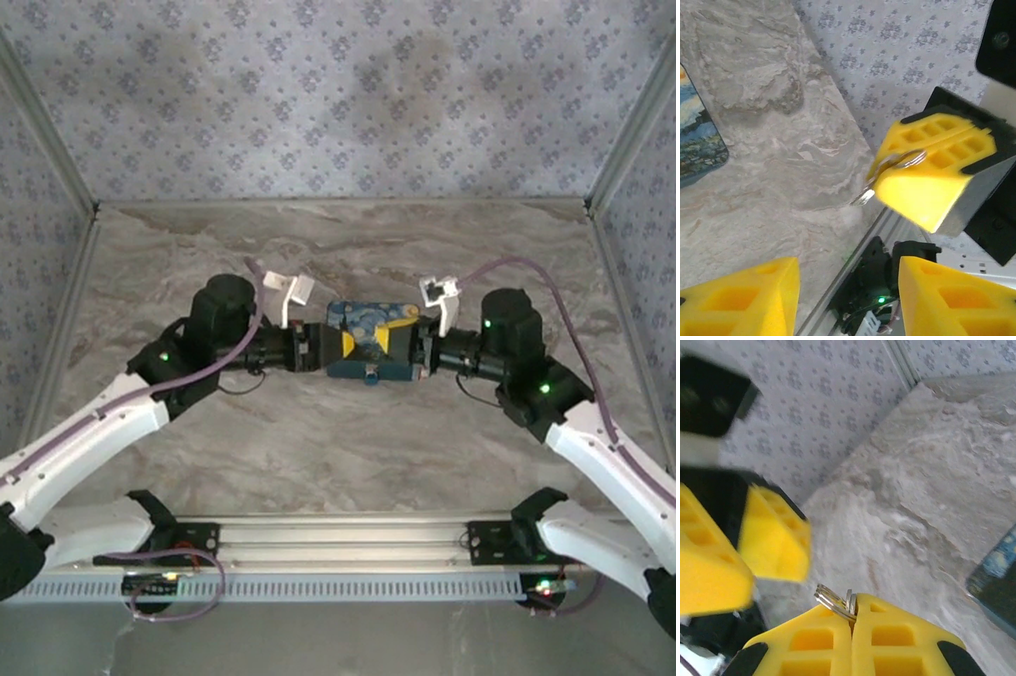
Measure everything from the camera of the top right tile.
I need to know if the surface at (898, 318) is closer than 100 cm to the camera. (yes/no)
yes
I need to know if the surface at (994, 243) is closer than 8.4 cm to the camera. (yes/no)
no
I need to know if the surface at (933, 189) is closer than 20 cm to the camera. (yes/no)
yes
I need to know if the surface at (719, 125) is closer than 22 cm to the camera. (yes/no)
no
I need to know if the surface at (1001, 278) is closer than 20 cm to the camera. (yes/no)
no
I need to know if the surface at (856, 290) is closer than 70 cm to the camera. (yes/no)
yes
